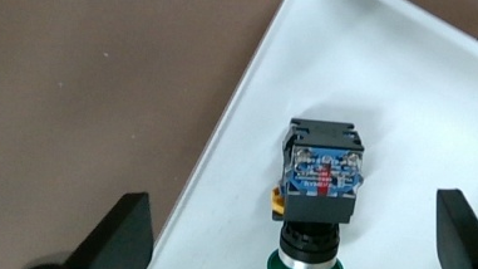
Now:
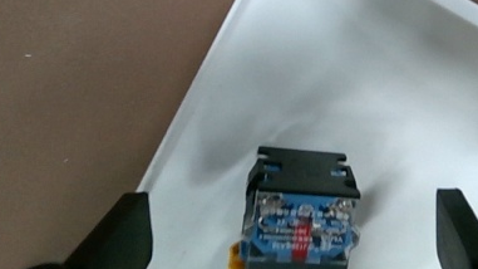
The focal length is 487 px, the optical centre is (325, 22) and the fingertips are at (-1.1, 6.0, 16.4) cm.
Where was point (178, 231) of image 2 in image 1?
[232, 180]
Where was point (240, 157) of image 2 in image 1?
[278, 125]
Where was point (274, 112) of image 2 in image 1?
[302, 93]
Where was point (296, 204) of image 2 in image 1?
[320, 155]
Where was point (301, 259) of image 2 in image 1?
[324, 193]
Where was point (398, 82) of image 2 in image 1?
[391, 70]
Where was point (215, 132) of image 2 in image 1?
[258, 110]
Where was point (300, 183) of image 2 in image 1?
[322, 141]
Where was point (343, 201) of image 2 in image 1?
[352, 153]
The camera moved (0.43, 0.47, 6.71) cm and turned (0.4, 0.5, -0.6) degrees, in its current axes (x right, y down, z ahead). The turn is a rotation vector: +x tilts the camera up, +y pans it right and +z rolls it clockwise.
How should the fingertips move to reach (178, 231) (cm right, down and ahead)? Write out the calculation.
Match in image 1: (232, 180)
Lens distortion: small
Corrected for the turn = (232, 180) rotated by (-0.4, -0.5, 0.6) degrees = (226, 183)
Disparity in x = 226 − 178 = 48 px
Pixels from centre = 226 − 325 = -99 px
Depth = (focal length × move right − pixels from centre × move ahead) / disparity = (487 × 0.43 − (-99) × 6.71) / 48 = (209.41 − (-664.29)) / 48 = 873.7 / 48 = 18.2 cm
Right of the camera = (x − centre x) × depth / focal length = (178 − 325) × 18.2 / 487 = -5.5 cm
Down from the camera = (y − centre y) × depth / focal length = (231 − 22) × 18.2 / 487 = 7.8 cm
From the fingertips = (right, down, depth) − fingertips = (-5.5, 7.8, 18.2) − (-1.1, 6.0, 16.4) = (-4.4, 1.8, 1.8) cm
Is that point where the fingertips would close? no
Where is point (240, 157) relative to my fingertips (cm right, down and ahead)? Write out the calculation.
Match in image 1: (278, 125)
Lens distortion: small
Corrected for the turn = (278, 125) rotated by (-0.4, -0.5, 0.6) degrees = (273, 128)
Disparity in x = 273 − 240 = 33 px
Pixels from centre = 273 − 325 = -52 px
Depth = (focal length × move right − pixels from centre × move ahead) / disparity = (487 × 0.43 − (-52) × 6.71) / 33 = (209.41 − (-348.92)) / 33 = 558.33 / 33 = 16.9 cm
Right of the camera = (x − centre x) × depth / focal length = (240 − 325) × 16.9 / 487 = -2.9 cm
Down from the camera = (y − centre y) × depth / focal length = (157 − 22) × 16.9 / 487 = 4.7 cm
From the fingertips = (right, down, depth) − fingertips = (-2.9, 4.7, 16.9) − (-1.1, 6.0, 16.4) = (-1.8, -1.3, 0.5) cm
Is that point where the fingertips would close? maybe
